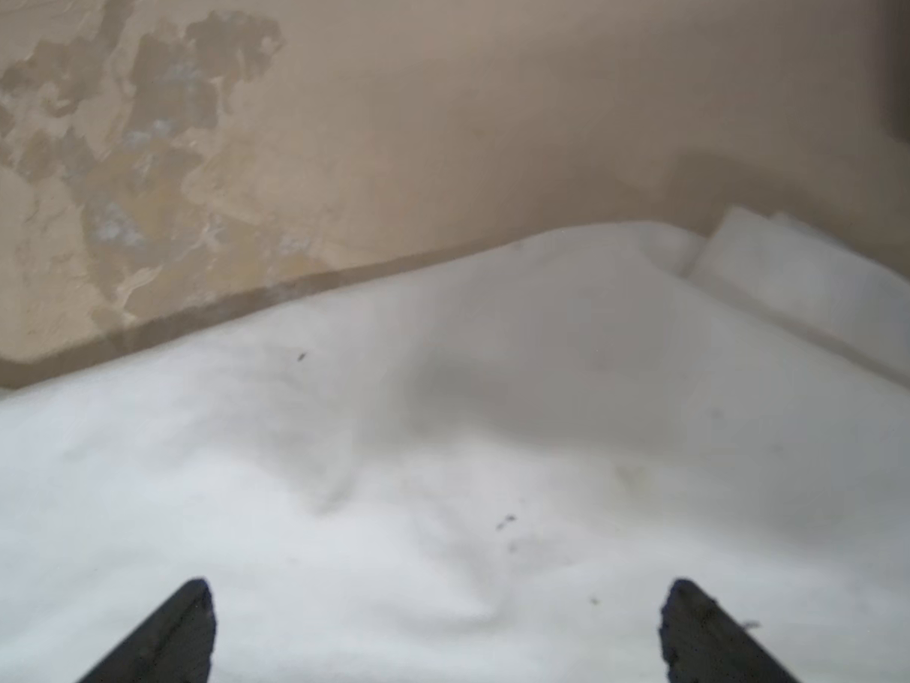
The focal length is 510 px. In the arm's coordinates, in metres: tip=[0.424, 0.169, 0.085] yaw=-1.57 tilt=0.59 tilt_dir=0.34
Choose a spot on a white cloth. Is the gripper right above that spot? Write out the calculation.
White cloth: at (439, 461)
Spot straight below the gripper: (475, 537)
Offset right in the picture ~ -0.010 m
Offset up in the picture ~ 0.020 m
Picture right, in the arm's axes = (cos(yaw), sin(yaw)) = (cos(-1.57), sin(-1.57)) = (0.001, -1.000)
Picture up, in the arm's axes = (-sin(yaw), cos(yaw)) = (1.000, 0.001)
Move = offset right * picture right + offset up * picture up = -0.010 * (0.001, -1.000) + 0.020 * (1.000, 0.001) = (0.020, 0.010) m
New position = tip + move = (0.424, 0.169) + (0.020, 0.010) = (0.444, 0.179) m
Length of the move = sqrt(0.020**2 + 0.010**2) = 0.022 m
Lined up (within 0.02 m)? 0.022 >= 0.02, so no
